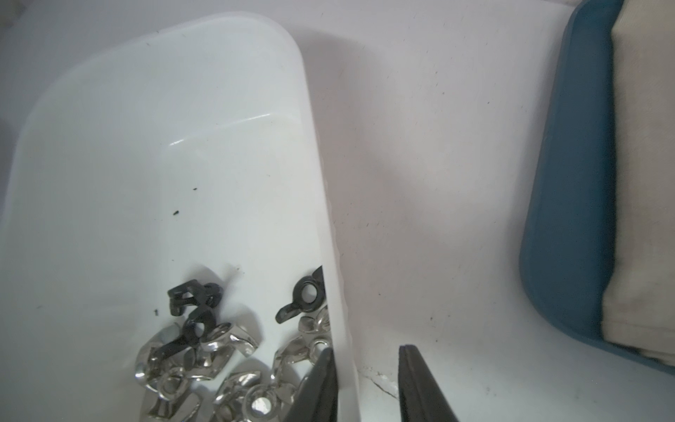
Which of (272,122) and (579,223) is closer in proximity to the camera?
(579,223)

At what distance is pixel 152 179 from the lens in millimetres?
179

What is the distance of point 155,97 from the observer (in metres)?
0.162

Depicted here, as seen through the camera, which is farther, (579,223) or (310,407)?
(579,223)

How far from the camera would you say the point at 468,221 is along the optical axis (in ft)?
0.497

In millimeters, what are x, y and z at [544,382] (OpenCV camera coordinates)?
(109, 84, 127)

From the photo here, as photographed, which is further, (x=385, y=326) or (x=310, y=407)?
(x=385, y=326)

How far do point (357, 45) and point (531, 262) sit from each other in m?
0.188

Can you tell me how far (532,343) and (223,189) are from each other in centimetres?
21.5

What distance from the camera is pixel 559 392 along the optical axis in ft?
0.413

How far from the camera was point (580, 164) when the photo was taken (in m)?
0.146

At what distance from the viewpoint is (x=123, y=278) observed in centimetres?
15.6

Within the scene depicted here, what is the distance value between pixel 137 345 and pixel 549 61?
337mm

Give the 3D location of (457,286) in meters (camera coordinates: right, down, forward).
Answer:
(0.069, 0.040, 0.144)

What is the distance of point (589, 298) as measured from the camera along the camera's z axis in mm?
129

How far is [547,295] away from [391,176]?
0.109 meters

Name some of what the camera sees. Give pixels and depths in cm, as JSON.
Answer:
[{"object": "blue tray", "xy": [570, 182], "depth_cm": 14.4}]

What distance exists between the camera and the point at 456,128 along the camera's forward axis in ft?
0.546
